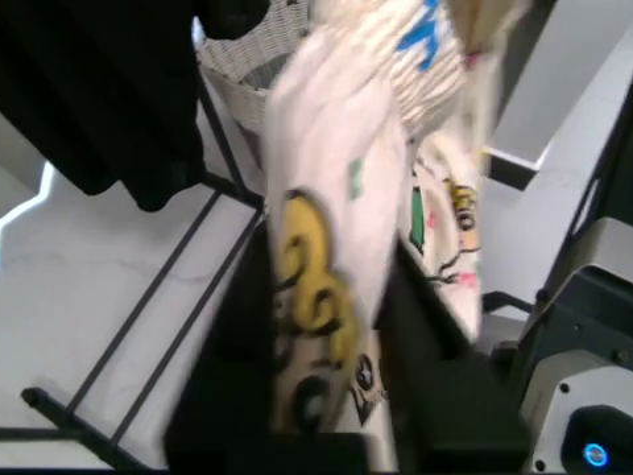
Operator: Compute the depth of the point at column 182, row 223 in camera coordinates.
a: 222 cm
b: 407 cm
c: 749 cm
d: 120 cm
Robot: d
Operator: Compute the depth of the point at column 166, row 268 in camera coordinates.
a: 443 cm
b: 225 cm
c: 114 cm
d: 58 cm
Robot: c
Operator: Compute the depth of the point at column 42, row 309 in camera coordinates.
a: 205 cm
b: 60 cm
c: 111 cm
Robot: c
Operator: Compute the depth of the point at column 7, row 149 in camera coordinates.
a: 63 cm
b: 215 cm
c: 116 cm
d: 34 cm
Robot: c
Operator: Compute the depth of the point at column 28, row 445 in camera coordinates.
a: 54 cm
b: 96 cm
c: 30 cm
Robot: b
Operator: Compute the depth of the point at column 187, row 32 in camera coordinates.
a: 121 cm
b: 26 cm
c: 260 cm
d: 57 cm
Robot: d
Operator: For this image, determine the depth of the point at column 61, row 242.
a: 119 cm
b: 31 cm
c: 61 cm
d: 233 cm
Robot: a
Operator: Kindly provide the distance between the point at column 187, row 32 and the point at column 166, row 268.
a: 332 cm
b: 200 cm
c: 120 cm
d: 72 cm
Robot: d
